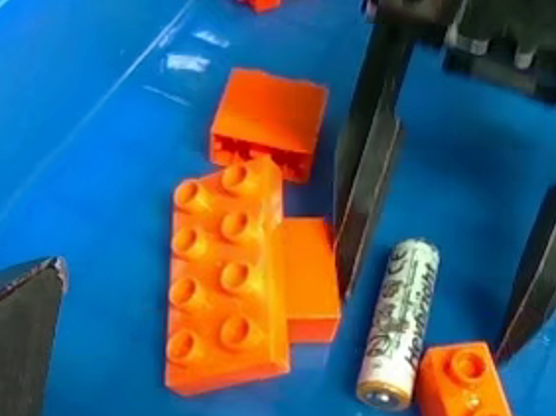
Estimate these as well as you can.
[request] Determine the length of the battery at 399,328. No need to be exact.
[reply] 4 cm
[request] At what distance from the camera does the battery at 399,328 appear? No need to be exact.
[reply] 18 cm
